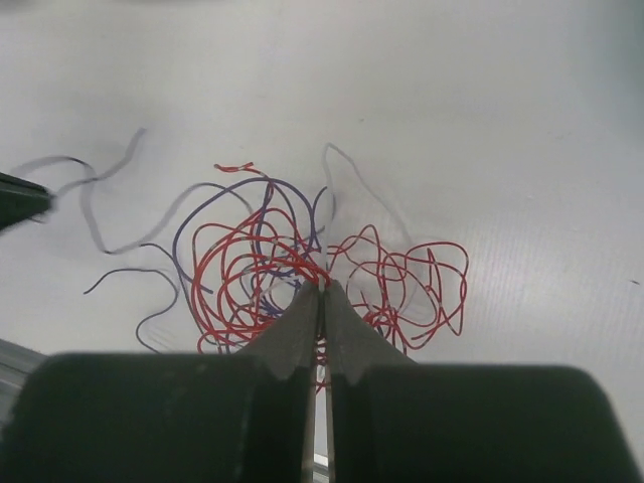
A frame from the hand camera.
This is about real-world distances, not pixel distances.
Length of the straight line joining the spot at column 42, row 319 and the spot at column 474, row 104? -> 42.7 cm.
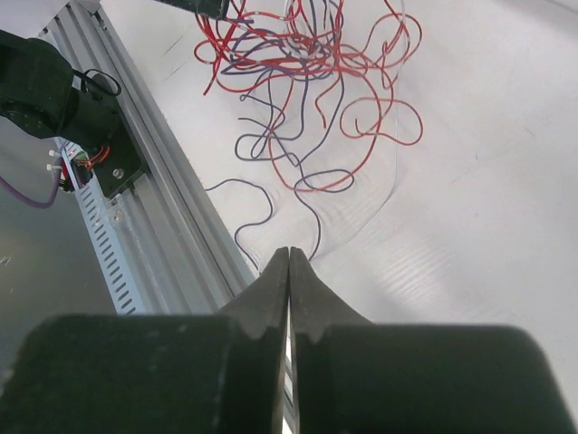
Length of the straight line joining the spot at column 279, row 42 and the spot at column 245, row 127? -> 10.7 cm.
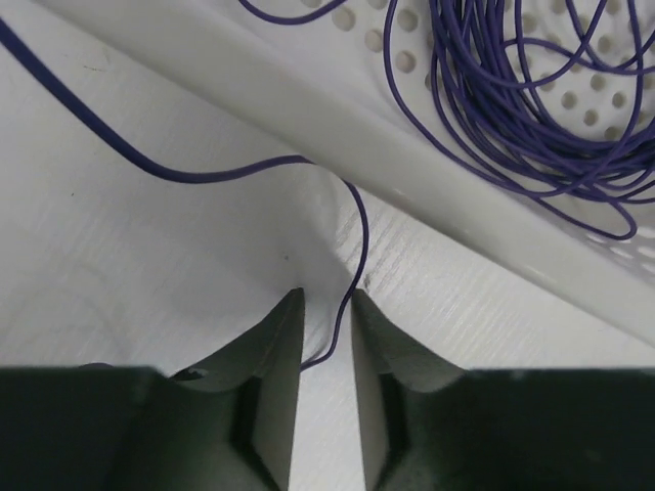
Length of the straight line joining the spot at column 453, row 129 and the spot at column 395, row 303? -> 6.8 cm.
